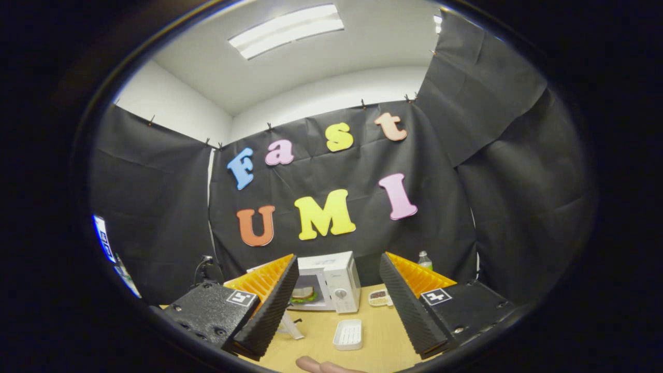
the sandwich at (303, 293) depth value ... 59 cm
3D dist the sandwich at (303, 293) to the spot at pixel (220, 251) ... 73 cm
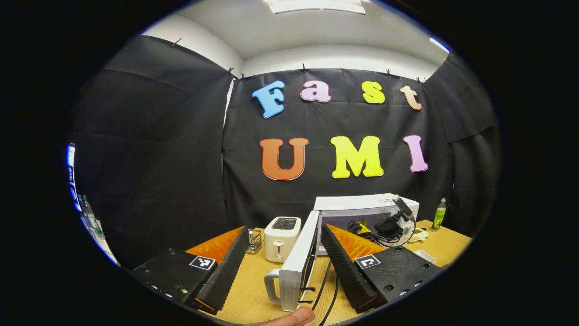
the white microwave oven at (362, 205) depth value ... 44 cm
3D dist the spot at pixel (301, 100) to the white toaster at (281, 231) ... 92 cm
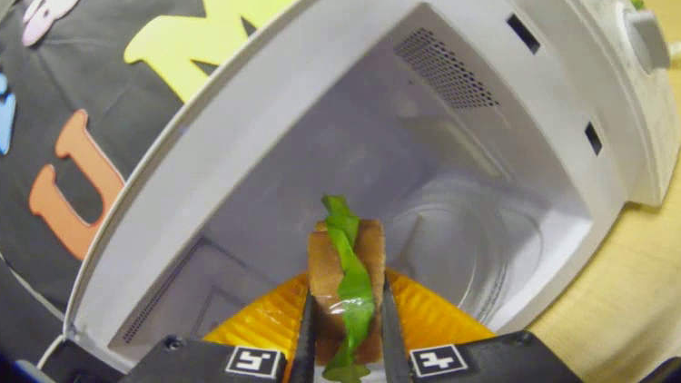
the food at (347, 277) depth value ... 12 cm
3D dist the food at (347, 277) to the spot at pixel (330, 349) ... 4 cm
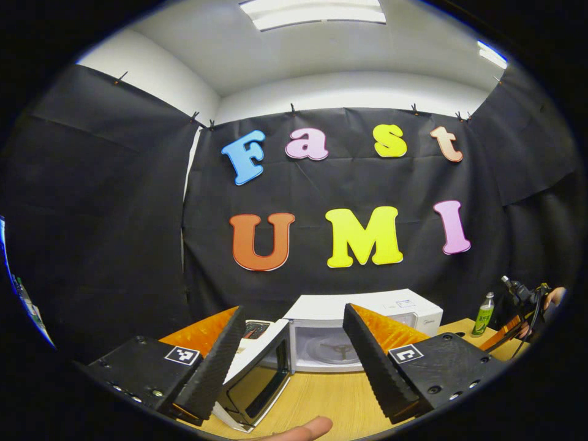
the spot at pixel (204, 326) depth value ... 10 cm
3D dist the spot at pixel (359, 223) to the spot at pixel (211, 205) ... 71 cm
